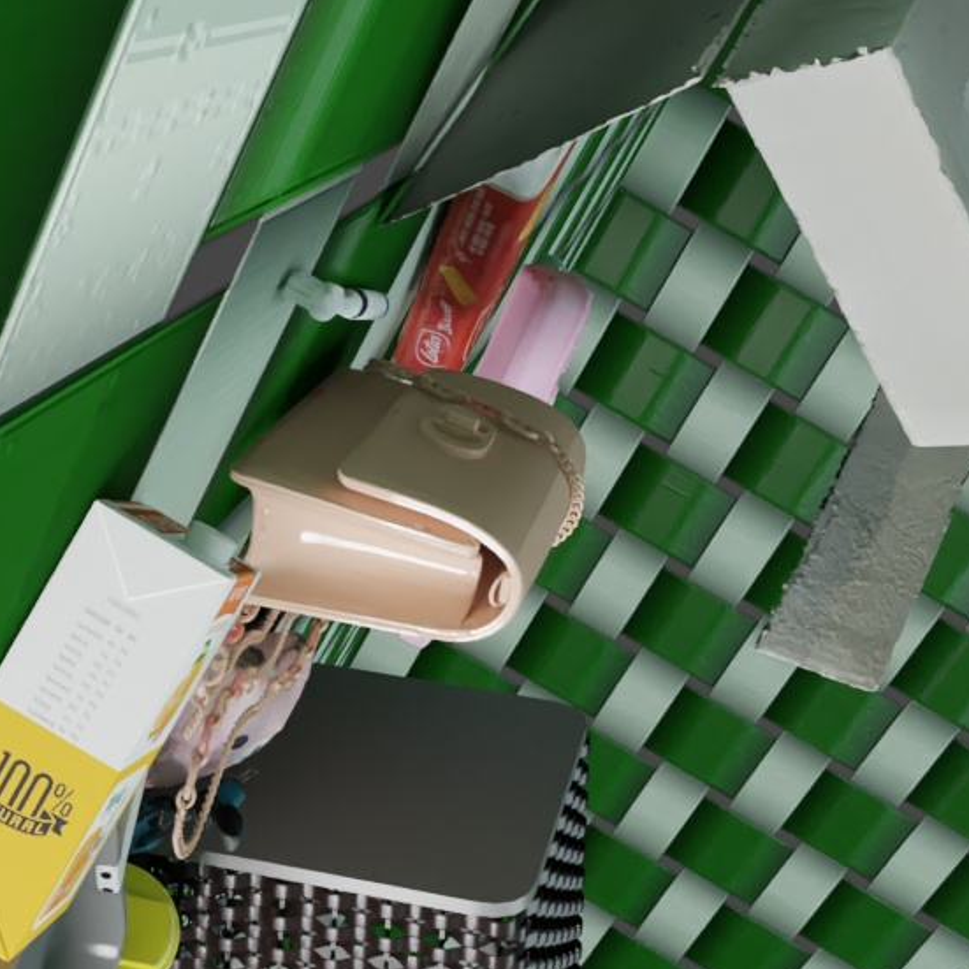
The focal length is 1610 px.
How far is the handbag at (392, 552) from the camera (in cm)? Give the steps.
Opposite edges: (561, 414), (179, 856)
Real span parallel to the image plane ~ 23.9 cm
Span in pixels = sqrt((561 - 179)**2 + (856 - 414)**2) = 584 px
Distance = focal length * real span / span in pixels = 1610 * 23.9 / 584 = 65.9 cm
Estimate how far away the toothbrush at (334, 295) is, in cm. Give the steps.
Opposite edges: (280, 286), (384, 315)
Real span parallel to the image plane ~ 3.8 cm
Span in pixels = sqrt((384 - 280)**2 + (315 - 286)**2) = 108 px
Distance = focal length * real span / span in pixels = 1610 * 3.8 / 108 = 56.6 cm
